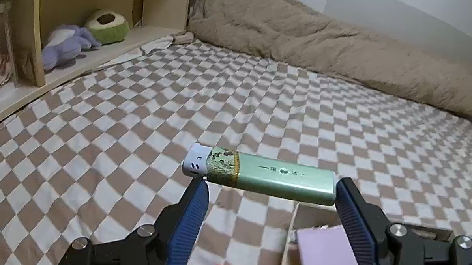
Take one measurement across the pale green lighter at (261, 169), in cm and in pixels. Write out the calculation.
Real span: about 1.9 cm
Edge pixels: (256, 193), (264, 157)
Apparent span = sqrt((264 - 256)^2 + (193 - 157)^2) = 37 px
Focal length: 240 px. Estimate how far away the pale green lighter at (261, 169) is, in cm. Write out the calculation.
Distance from the camera = focal length * real span / apparent span = 240 * 1.9 / 37 = 12.3 cm
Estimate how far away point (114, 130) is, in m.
0.375
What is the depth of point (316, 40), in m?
0.949
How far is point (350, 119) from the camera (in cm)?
63.8
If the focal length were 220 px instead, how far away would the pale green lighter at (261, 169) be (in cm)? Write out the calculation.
Distance from the camera = focal length * real span / apparent span = 220 * 1.9 / 37 = 11.3 cm
